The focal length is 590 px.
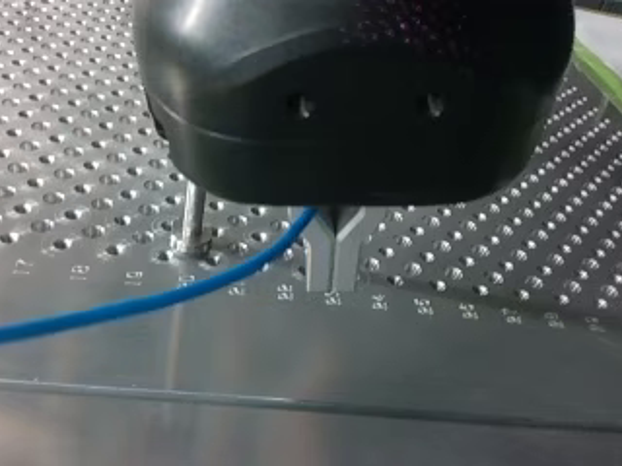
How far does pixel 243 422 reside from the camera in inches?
7.30

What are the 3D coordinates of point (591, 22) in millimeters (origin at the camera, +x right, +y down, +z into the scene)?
(352, -264, 767)

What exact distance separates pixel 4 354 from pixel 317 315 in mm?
111

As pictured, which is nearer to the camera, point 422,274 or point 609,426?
point 609,426

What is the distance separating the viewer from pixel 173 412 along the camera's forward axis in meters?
0.182

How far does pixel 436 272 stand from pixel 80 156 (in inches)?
6.99

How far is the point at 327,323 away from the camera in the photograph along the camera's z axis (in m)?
0.230

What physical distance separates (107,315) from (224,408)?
0.056 m

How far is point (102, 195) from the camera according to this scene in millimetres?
263

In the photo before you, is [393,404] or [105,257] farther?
[105,257]

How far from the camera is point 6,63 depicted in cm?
34.1

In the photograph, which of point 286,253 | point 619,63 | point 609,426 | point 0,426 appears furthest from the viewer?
point 619,63

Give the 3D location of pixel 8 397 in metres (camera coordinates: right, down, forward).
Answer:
(-0.091, 0.049, 0.174)

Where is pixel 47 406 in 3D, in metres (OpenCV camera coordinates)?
(-0.079, 0.052, 0.174)

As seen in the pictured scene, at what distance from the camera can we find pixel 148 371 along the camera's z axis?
193 millimetres

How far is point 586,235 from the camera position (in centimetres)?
32.8

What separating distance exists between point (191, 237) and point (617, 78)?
49.7cm

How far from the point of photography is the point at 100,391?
183 millimetres

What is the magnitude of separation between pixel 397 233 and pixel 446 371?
8.5 cm

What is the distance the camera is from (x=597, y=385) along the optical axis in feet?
0.775

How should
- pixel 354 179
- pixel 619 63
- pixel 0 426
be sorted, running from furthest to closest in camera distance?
pixel 619 63 → pixel 0 426 → pixel 354 179

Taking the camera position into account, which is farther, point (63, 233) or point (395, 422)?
point (63, 233)

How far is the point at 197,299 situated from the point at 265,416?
0.185 ft
